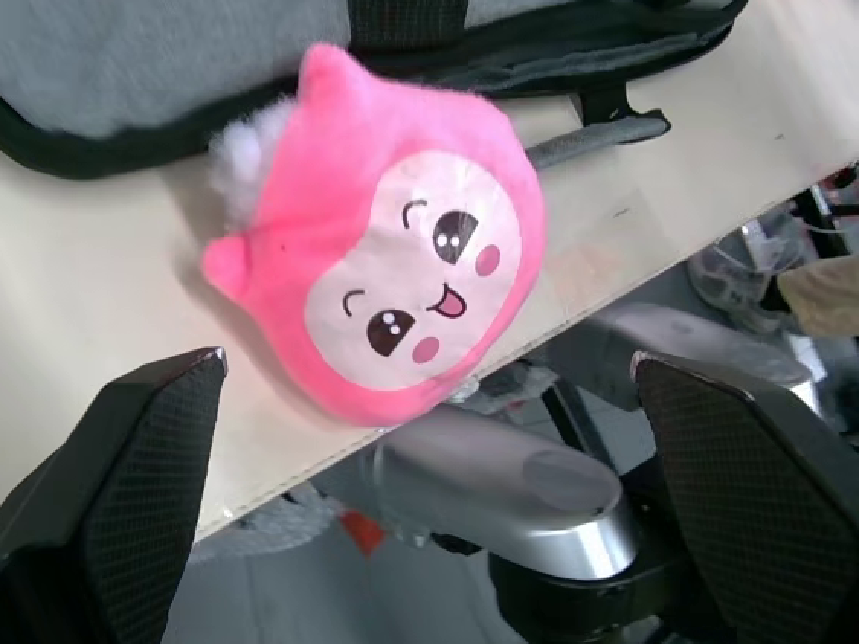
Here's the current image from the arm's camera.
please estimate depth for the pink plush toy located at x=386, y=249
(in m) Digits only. 0.146
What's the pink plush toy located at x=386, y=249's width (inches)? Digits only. 3.5
